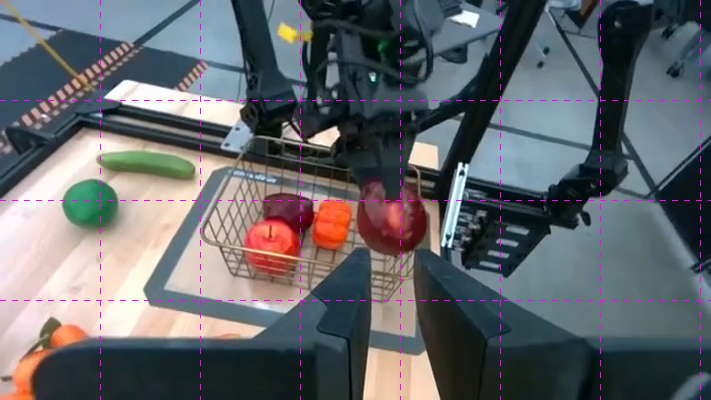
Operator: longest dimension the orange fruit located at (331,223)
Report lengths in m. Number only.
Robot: 0.079
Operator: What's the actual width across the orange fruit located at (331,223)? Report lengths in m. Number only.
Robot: 0.055
